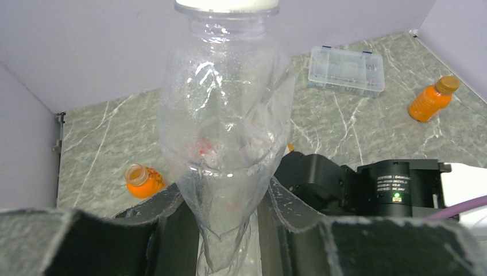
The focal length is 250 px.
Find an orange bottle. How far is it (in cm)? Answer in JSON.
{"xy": [432, 100], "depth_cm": 58.1}
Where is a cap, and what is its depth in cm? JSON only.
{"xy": [447, 85], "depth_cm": 54.9}
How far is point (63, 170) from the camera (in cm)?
58.6
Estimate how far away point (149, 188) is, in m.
0.475
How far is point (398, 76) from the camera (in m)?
0.726
